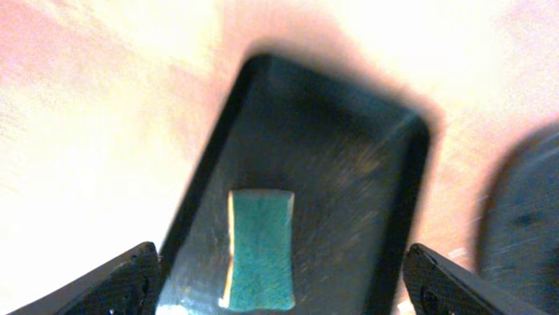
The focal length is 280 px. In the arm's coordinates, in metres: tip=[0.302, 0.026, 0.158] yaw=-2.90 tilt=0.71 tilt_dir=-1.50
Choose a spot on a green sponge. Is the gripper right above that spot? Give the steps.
Green sponge: pixel (259, 249)
Where the gripper would land: (253, 238)
Error right in the picture ≈ 0.006 m
Error up in the picture ≈ -0.010 m
Picture right, in the arm's axes = (cos(yaw), sin(yaw)) = (cos(-2.90), sin(-2.90)) = (-0.971, -0.239)
Picture up, in the arm's axes = (-sin(yaw), cos(yaw)) = (0.239, -0.971)
Move = error right * picture right + error up * picture up = 0.006 * (-0.971, -0.239) + (-0.010) * (0.239, -0.971) = (-0.008, 0.008) m
New position = tip + move = (0.302, 0.026) + (-0.008, 0.008) = (0.294, 0.034) m
Distance to move = sqrt((-0.008)^2 + 0.008^2) = 0.011 m
Lined up (within 0.02 m)? 0.011 < 0.02, so yes
